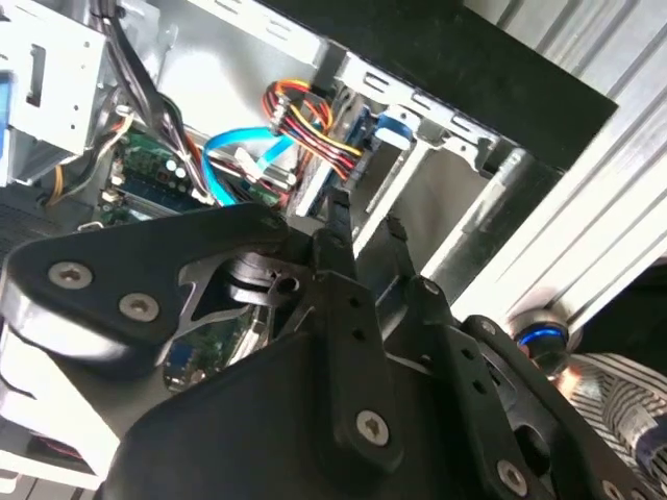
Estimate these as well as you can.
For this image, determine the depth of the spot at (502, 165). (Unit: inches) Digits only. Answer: 8.0
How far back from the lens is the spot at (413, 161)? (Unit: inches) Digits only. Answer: 8.6
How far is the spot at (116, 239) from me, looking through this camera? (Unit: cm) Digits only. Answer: 8.0
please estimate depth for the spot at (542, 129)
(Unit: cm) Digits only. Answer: 18.8
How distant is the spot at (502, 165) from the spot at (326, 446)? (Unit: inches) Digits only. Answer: 7.1
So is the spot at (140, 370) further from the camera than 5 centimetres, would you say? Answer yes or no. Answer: yes
